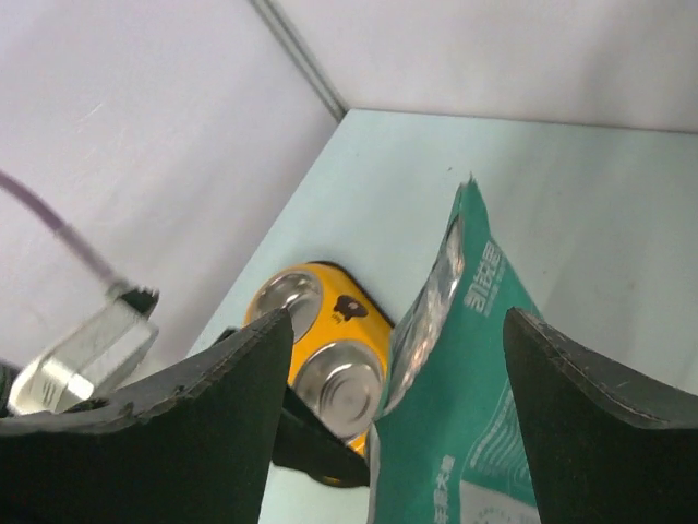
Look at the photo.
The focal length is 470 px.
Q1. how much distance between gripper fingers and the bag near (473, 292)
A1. ~112 millimetres

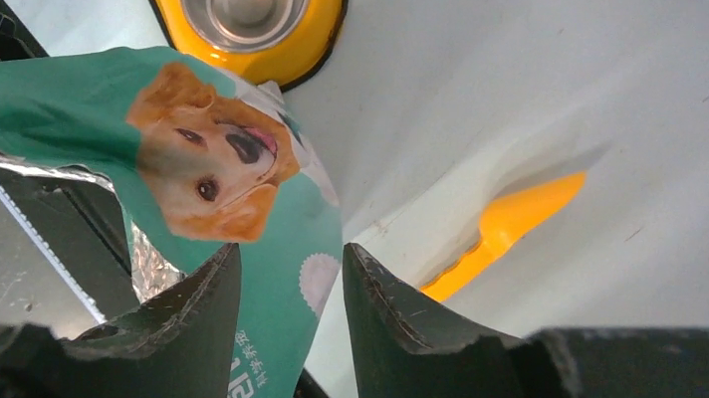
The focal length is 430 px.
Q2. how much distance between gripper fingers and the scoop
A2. ~369 millimetres

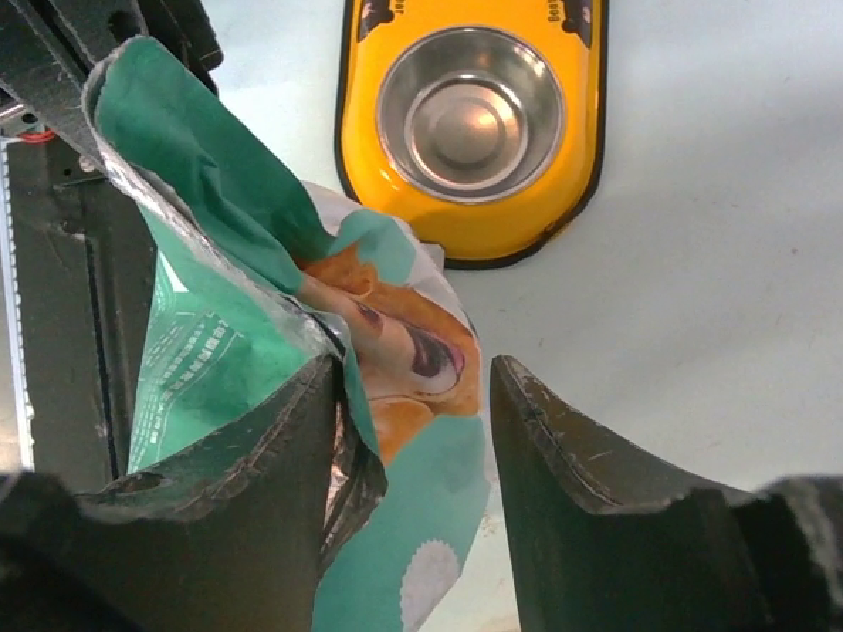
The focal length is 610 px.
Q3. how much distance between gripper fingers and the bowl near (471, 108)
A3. ~369 millimetres

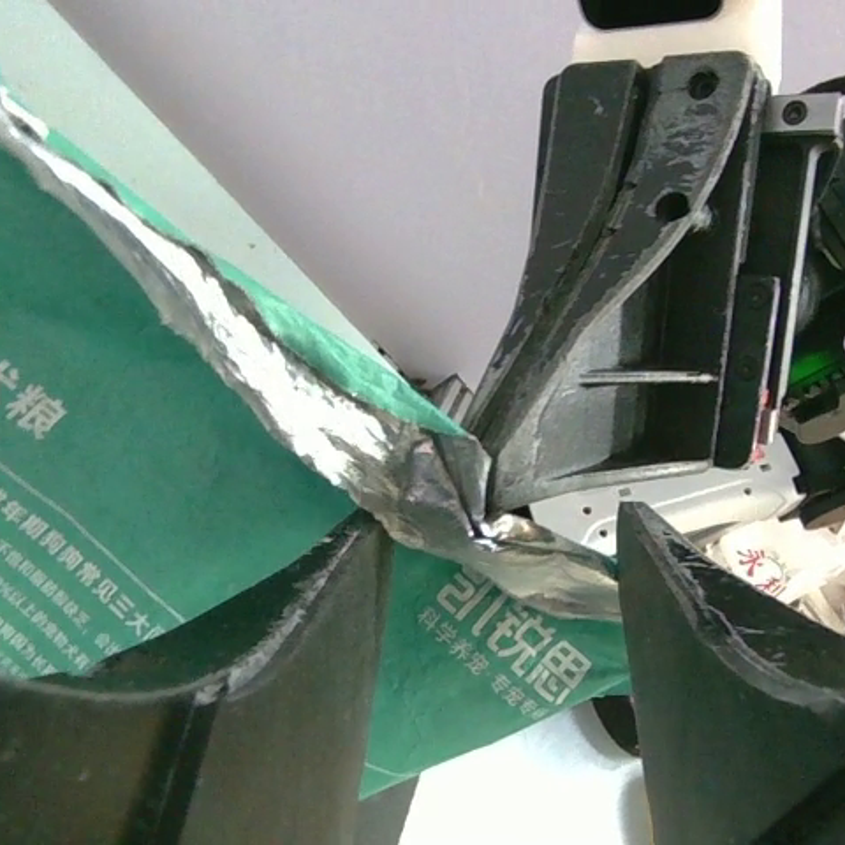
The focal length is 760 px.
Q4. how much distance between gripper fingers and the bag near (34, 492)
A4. ~97 millimetres

